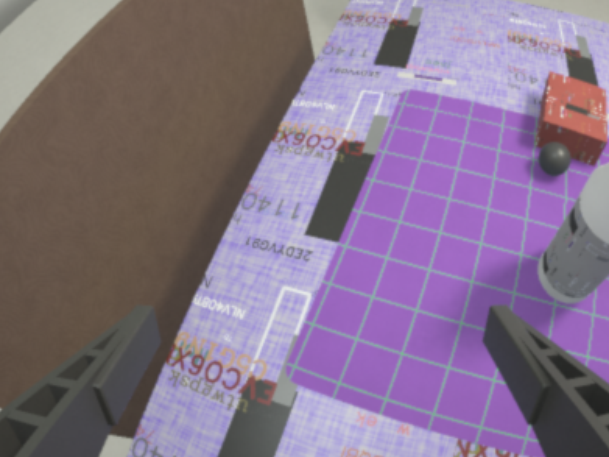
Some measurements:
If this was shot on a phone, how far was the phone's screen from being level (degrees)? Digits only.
33
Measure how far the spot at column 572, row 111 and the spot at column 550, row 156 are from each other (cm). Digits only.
7.8
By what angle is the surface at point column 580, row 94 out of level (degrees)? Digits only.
0
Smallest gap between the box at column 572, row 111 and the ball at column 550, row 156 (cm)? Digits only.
1.0
